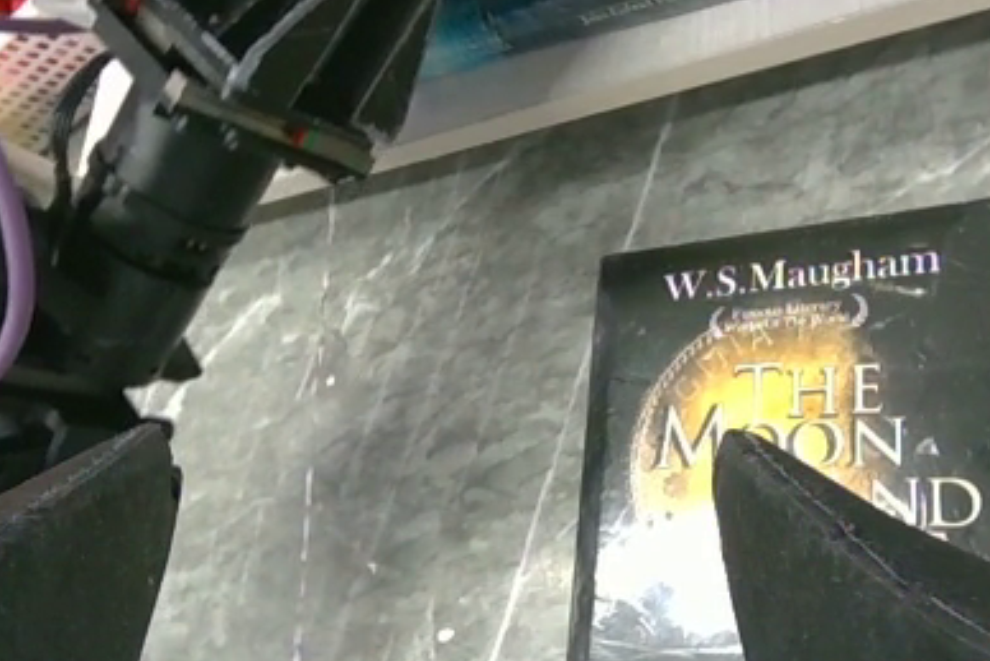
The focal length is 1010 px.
- Gripper needs to go left or right to reach the black book located at (873, 343)?
- Right
- How far must I push the gripper forward so the fingertips line up with the black book located at (873, 343) in centimeters? Round it. Write numbers in words.
- Twelve centimetres
